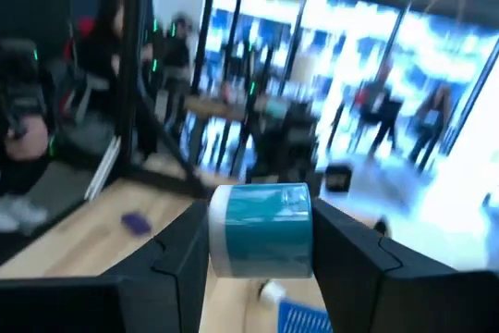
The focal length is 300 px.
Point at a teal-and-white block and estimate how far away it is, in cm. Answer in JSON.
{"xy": [261, 230], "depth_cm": 9.7}
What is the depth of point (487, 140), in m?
3.649
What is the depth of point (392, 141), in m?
3.817
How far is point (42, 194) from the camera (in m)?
0.642
